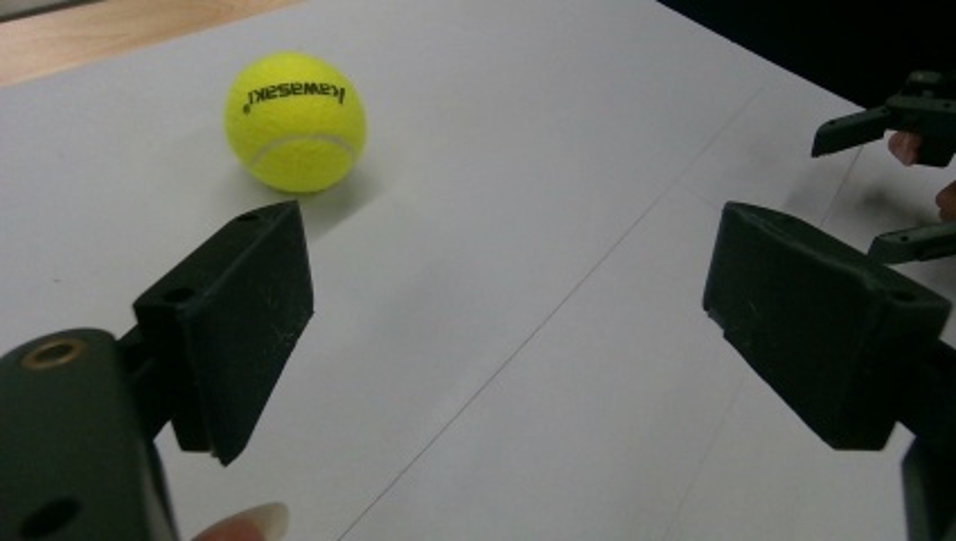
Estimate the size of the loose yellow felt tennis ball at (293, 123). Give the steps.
Actual size ~ 6.2 cm
Opposite edges: (248, 169), (342, 75)
Apparent size = sqrt((342 - 248)**2 + (169 - 75)**2) = 133 px
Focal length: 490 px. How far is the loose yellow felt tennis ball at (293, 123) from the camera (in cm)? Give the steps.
Distance = focal length * actual size / apparent size = 490 * 6.2 / 133 = 22.8 cm
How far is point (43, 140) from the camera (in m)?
0.250
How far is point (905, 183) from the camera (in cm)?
38.3
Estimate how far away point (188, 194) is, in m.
0.246
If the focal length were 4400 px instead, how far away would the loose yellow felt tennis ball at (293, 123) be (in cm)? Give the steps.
Distance = focal length * actual size / apparent size = 4400 * 6.2 / 133 = 205.1 cm
